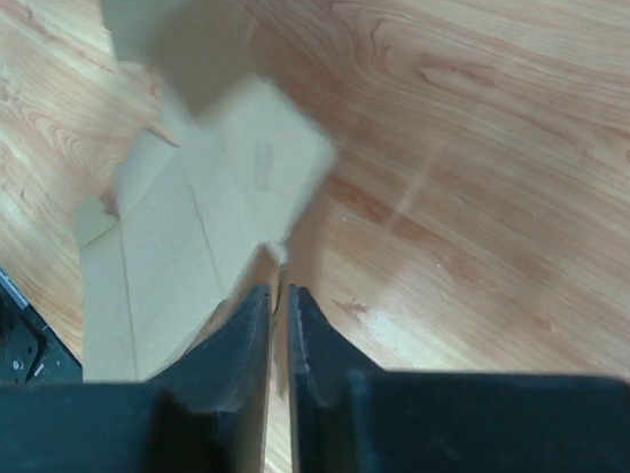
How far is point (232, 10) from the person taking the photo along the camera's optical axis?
38.5 cm

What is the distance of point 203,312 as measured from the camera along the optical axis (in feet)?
1.224

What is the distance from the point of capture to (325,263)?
338 mm

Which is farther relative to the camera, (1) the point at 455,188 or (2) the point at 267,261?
(2) the point at 267,261

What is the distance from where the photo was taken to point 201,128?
0.389 m

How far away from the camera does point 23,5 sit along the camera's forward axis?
0.520 m

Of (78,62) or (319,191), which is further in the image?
(78,62)

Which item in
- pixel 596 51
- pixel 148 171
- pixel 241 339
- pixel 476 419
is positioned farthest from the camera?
pixel 148 171

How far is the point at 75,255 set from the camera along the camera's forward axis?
46.0 cm

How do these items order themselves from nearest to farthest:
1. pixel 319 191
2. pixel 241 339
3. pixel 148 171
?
1. pixel 241 339
2. pixel 319 191
3. pixel 148 171

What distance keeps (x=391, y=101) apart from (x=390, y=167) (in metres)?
0.042

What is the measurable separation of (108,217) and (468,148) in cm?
31.2

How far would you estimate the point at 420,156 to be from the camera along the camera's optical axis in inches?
12.28

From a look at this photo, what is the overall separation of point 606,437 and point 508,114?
0.938ft

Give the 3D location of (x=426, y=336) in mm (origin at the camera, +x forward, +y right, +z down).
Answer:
(305, 67, 61)

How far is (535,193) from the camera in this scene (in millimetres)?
282

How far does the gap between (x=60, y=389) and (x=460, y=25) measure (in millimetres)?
323

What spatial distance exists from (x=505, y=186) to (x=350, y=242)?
10.0 cm

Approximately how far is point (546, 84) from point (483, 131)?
1.58 inches

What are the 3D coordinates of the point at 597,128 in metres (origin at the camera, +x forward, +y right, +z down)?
(0.270, 0.148, -0.057)

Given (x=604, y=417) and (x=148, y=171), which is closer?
(x=604, y=417)

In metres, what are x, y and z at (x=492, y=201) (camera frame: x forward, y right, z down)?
(0.292, 0.102, -0.020)

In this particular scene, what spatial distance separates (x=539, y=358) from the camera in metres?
0.277
